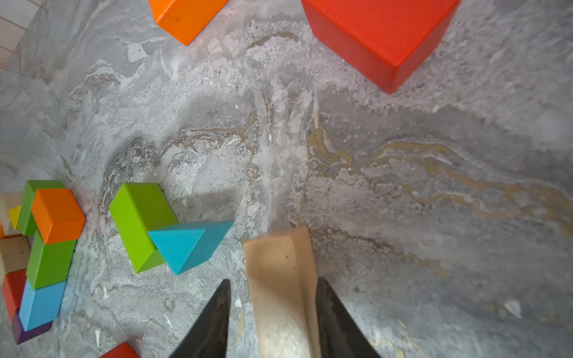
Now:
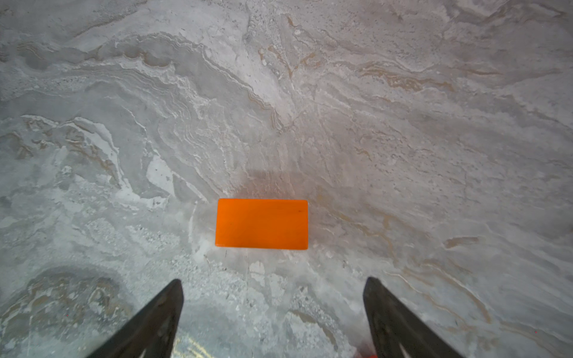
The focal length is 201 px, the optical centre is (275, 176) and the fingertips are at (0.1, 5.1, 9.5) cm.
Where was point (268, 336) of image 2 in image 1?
[240, 80]
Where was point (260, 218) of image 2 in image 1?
out of view
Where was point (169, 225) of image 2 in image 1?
[151, 75]
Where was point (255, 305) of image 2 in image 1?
[221, 69]
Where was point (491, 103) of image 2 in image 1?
out of view
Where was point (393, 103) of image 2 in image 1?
out of view
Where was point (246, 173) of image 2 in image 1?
out of view
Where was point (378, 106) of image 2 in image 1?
out of view
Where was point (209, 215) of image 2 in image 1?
[170, 44]
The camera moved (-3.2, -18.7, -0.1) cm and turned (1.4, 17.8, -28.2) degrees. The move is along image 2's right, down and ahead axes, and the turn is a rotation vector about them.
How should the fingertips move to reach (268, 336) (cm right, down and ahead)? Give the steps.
Match in image 1: (240, 80)
Lens distortion: small
Without the rotation = (240, 80) rotated by (-1.4, -17.8, 28.2) degrees = (227, 59)
Shift in y = 59 - 336 = -277 px
Pixels from centre = 59 - 176 = -117 px
Depth = (focal length × move down - pixels from centre × move ahead) / shift = (201 × (-18.7) - (-117) × (-0.1)) / (-277) = (-3758.7 - 11.7) / (-277) = -3770.4 / (-277) = 13.6 cm
Right of the camera ≈ -0.4 cm
Down from the camera ≈ 10.1 cm
Offset = (right, down, depth) - fingertips = (-0.4, 10.1, 13.6) - (0.1, 5.1, 9.5) = (-0.5, 5.0, 4.1) cm
Between the fingers? no
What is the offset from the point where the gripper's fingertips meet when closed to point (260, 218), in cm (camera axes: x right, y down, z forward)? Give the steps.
Match in image 1: out of view, so can't triangulate
Depth ≈ 13.0 cm
Right of the camera ≈ -0.9 cm
Down from the camera ≈ 2.5 cm
Offset = (right, down, depth) - fingertips = (-0.9, 2.5, 13.0) - (0.1, 5.1, 9.5) = (-1.0, -2.6, 3.5) cm
Between the fingers? no
